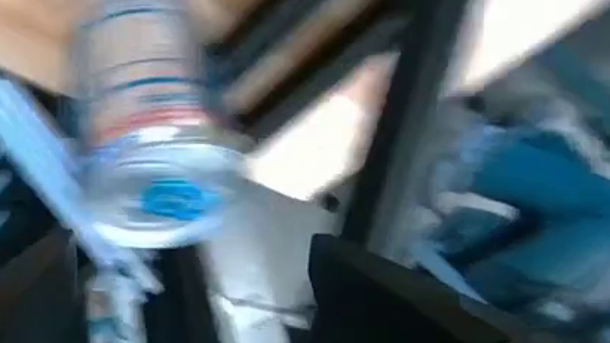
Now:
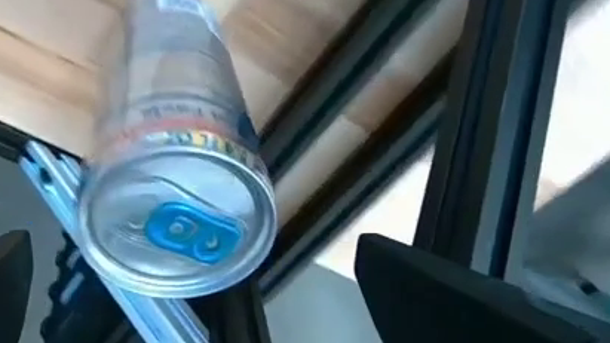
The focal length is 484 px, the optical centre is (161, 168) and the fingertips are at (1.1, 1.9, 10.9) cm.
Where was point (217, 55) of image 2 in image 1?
[187, 9]
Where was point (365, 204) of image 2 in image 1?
[305, 107]
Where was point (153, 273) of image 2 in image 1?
[139, 226]
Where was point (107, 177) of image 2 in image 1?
[112, 171]
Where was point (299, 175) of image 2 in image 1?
[248, 87]
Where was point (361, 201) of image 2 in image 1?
[301, 106]
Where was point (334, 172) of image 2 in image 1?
[274, 88]
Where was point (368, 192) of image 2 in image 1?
[303, 104]
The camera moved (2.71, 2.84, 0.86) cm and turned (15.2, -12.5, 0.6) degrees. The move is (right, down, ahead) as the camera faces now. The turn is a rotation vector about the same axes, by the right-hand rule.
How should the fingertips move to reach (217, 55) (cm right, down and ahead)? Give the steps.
Same point in image 1: (187, 9)
Lens distortion: small
With the camera's turn undone = (187, 9) rotated by (-15.2, 12.5, -0.6) degrees = (291, 139)
Disparity in y = 139 - 55 = 84 px
Pixels from centre = 139 - 168 = -29 px
Depth = (focal length * move down - pixels from centre * move ahead) / disparity = (484 * 2.84 - (-29) * 0.86) / 84 = (1374.56 - (-24.94)) / 84 = 1399.5 / 84 = 16.7 cm
Right of the camera = (x - centre x) * depth / focal length = (217 - 161) * 16.7 / 484 = 1.9 cm
Down from the camera = (y - centre y) * depth / focal length = (55 - 168) * 16.7 / 484 = -3.9 cm
From the fingertips = (right, down, depth) - fingertips = (1.9, -3.9, 16.7) - (1.1, 1.9, 10.9) = (0.8, -5.8, 5.8) cm
Between the fingers? no
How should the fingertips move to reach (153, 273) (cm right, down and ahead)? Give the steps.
Same point in image 1: (139, 226)
Lens distortion: small
With the camera's turn undone = (139, 226) rotated by (-15.2, 12.5, -0.6) degrees = (250, 366)
Disparity in x = 250 - 153 = 97 px
Pixels from centre = 250 - 161 = 89 px
Depth = (focal length * move right - pixels from centre * move ahead) / disparity = (484 * 2.71 - 89 * 0.86) / 97 = (1311.64 - 76.54) / 97 = 1235.1 / 97 = 12.7 cm
Right of the camera = (x - centre x) * depth / focal length = (153 - 161) * 12.7 / 484 = -0.2 cm
Down from the camera = (y - centre y) * depth / focal length = (273 - 168) * 12.7 / 484 = 2.8 cm
From the fingertips = (right, down, depth) - fingertips = (-0.2, 2.8, 12.7) - (1.1, 1.9, 10.9) = (-1.3, 0.9, 1.8) cm
Between the fingers? maybe
